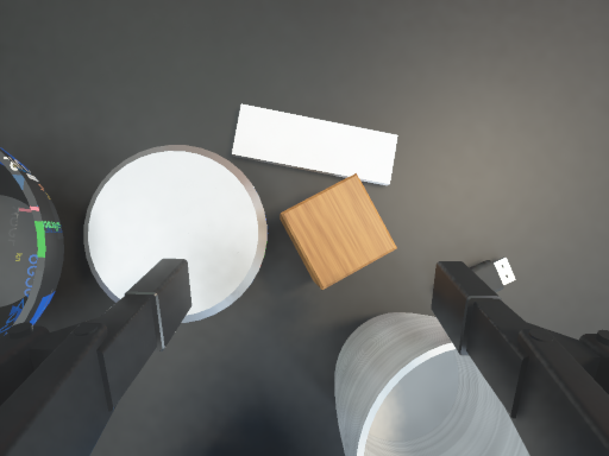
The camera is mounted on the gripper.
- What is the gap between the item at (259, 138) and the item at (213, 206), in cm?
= 0.7
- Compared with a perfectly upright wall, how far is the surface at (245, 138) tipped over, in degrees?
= 90
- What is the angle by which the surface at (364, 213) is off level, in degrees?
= 0
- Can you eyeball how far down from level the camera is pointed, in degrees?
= 85
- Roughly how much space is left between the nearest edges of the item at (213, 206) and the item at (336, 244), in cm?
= 0.7
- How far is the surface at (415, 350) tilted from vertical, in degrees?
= 1
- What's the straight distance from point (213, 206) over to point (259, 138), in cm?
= 5.4
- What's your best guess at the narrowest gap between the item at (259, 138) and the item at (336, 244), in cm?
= 0.5
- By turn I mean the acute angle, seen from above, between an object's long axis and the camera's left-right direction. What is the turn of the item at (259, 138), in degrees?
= 10
